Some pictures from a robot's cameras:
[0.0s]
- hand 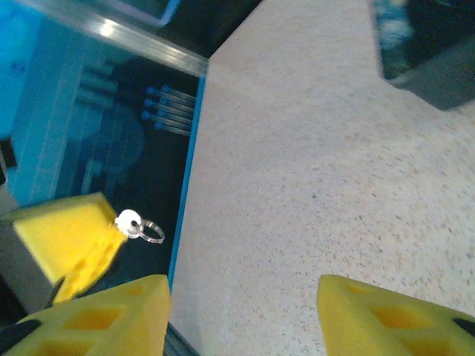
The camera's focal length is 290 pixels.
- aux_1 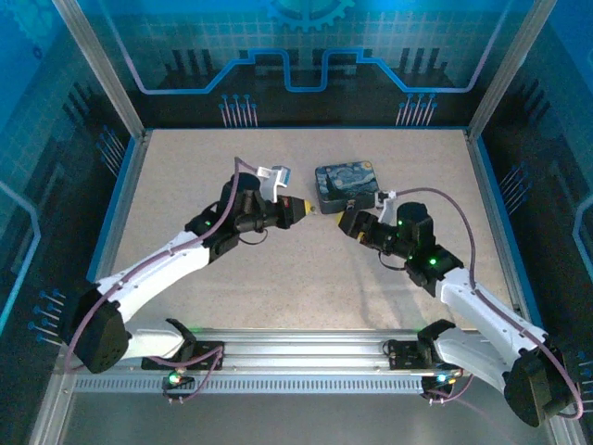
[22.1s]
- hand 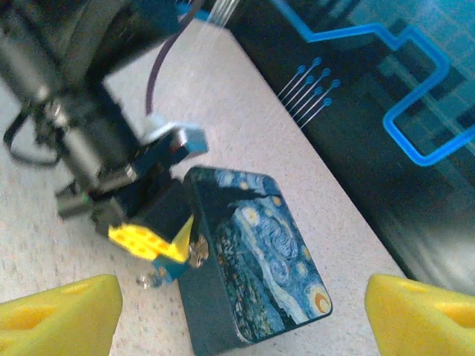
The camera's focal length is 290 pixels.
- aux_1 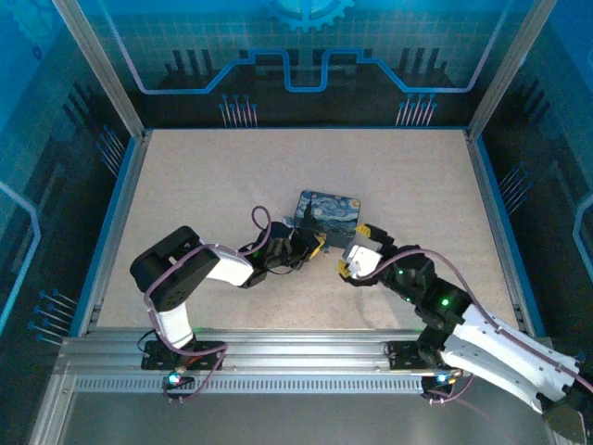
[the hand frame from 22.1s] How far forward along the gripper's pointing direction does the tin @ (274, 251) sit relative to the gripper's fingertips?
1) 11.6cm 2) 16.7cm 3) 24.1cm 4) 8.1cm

2)

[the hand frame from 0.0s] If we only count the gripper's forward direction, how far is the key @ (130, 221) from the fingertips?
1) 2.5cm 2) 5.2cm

2)

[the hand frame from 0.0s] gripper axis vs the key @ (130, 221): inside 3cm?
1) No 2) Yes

1)

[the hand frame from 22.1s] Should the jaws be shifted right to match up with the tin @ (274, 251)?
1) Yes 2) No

1)

